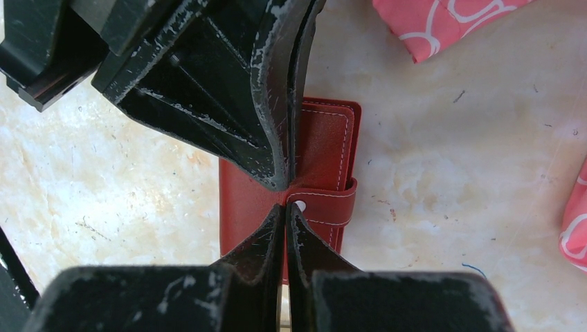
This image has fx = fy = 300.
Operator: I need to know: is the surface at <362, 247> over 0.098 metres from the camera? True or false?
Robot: True.
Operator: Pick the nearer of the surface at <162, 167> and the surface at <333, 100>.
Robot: The surface at <333, 100>.
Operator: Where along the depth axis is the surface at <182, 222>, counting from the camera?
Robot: ~0.211 metres.
